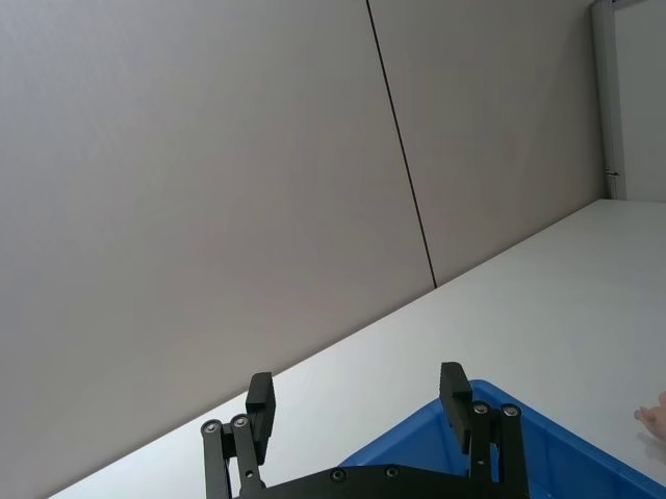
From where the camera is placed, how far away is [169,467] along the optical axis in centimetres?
43.7

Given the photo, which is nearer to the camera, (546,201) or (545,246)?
(545,246)

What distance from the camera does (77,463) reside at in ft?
1.492

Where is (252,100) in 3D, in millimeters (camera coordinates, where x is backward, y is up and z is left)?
(-491, 172, 99)

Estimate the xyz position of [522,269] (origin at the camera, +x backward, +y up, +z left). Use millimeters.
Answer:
(-637, -41, -293)

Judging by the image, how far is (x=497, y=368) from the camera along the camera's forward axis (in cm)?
44.7

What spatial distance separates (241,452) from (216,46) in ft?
1.480

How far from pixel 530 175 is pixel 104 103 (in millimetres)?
650

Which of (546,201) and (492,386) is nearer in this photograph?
(492,386)

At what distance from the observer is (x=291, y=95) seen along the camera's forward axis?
51.2 centimetres

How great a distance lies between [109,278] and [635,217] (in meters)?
0.799

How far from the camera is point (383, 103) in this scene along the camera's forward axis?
572 millimetres

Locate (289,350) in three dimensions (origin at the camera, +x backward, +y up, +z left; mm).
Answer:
(-561, -147, 61)

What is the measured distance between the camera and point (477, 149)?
65.5 cm

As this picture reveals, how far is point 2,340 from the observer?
0.406 metres

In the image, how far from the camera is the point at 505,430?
144mm

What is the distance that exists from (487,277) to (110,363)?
0.534 meters

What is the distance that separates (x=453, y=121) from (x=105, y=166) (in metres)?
0.479

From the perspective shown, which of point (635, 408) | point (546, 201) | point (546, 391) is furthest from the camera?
point (546, 201)

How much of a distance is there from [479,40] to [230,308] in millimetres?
535

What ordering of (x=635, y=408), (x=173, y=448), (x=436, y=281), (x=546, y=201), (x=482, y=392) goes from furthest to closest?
(x=546, y=201)
(x=436, y=281)
(x=173, y=448)
(x=635, y=408)
(x=482, y=392)

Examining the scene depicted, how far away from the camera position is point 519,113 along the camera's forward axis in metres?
0.678
